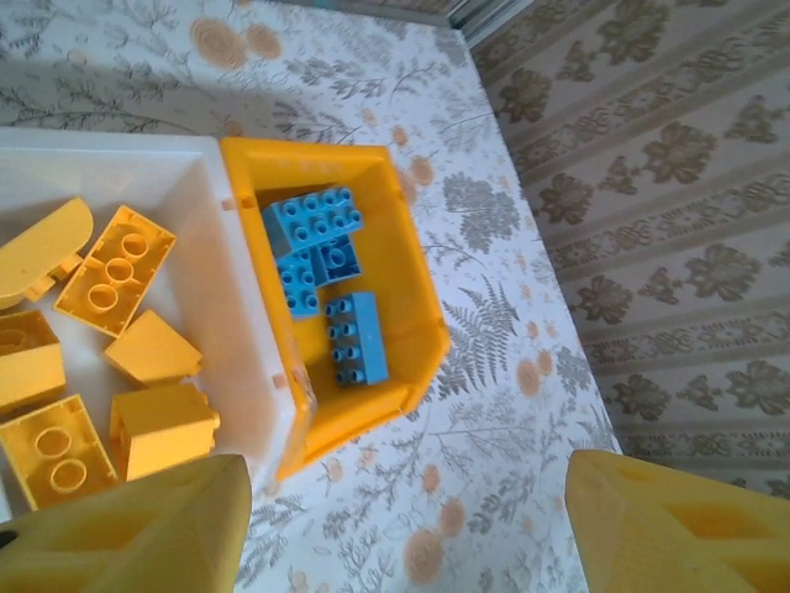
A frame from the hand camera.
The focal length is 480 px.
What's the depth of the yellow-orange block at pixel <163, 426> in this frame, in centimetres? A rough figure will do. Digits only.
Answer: 22
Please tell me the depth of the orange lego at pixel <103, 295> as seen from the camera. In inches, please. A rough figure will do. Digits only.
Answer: 9
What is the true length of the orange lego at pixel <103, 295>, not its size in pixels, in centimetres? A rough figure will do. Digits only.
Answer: 6
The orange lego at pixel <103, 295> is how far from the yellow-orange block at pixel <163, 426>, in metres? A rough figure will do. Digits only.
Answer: 0.07
